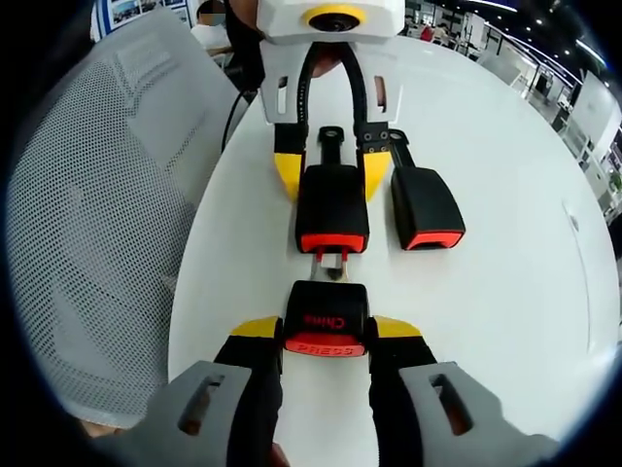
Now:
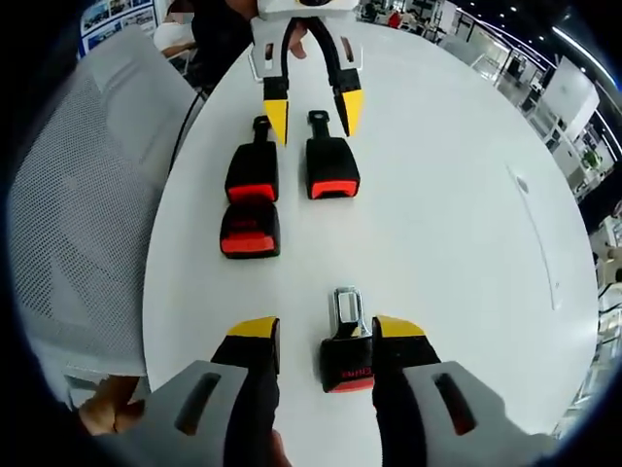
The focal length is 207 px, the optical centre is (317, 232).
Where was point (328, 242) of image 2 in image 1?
[425, 307]
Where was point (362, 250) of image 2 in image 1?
[457, 315]
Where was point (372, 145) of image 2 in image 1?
[456, 180]
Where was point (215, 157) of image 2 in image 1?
[269, 176]
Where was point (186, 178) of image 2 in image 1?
[229, 201]
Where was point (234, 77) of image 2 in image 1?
hidden
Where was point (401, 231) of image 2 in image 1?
[491, 288]
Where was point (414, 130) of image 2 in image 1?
[487, 163]
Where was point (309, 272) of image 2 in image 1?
hidden
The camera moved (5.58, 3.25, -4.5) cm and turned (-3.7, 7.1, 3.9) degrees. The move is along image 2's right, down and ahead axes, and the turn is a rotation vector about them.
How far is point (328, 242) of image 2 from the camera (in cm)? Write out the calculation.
Match in image 1: (425, 307)
Lens distortion: too large to triangulate
Depth: about 18.8 cm
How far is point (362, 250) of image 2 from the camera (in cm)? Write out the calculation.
Match in image 1: (457, 315)
Lens distortion: too large to triangulate
Depth: about 18.6 cm
